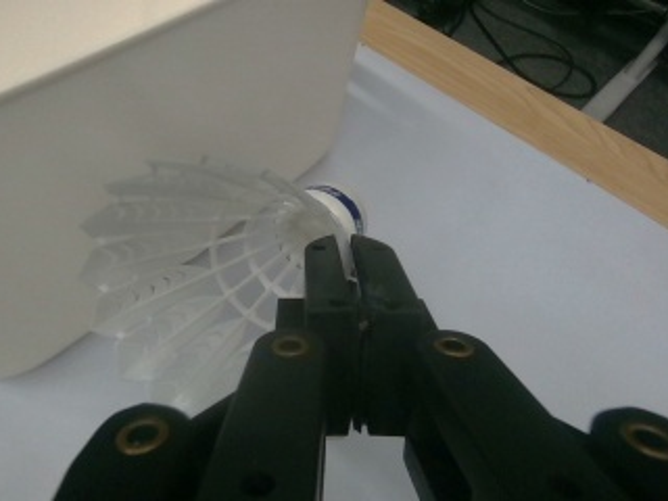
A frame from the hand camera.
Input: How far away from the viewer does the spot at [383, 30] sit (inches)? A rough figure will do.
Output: 17 inches, roughly.
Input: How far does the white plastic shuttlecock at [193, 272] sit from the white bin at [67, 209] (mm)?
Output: Somewhere around 46 millimetres.
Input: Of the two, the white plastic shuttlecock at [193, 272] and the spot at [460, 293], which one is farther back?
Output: That's the spot at [460, 293].
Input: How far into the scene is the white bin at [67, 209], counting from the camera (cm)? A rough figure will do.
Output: Somewhere near 14 centimetres.
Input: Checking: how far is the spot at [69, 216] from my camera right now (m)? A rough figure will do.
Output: 0.15 metres.
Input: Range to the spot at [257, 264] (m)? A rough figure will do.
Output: That's 0.16 metres.
